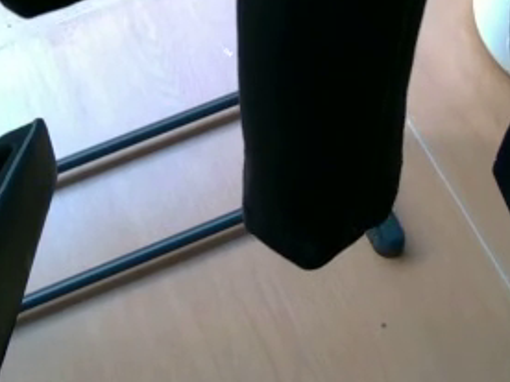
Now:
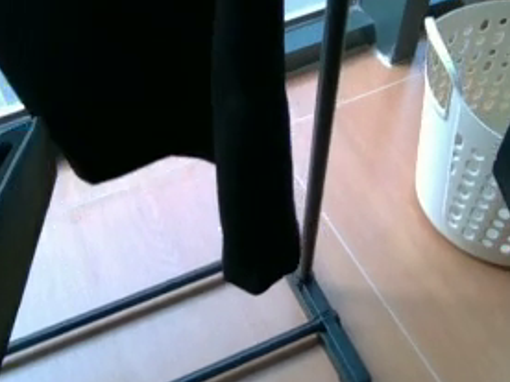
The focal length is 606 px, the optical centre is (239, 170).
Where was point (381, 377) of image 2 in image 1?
[416, 233]
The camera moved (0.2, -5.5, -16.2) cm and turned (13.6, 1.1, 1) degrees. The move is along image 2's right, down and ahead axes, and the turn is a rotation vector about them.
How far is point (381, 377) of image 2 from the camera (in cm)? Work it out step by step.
Match in image 1: (416, 233)
Lens distortion: small
With the camera's turn undone = (416, 233) rotated by (-13.6, -1.1, -1) degrees = (415, 381)
Shift in x = 415 - 381 = 34 px
Pixels from centre = 415 - 239 = 176 px
Depth = (focal length · move right - pixels from centre · move ahead) / shift = (606 · 0.2 - 176 · (-16.2)) / 34 = (121.2 - (-2851.2)) / 34 = 2972.4 / 34 = 87.4 cm
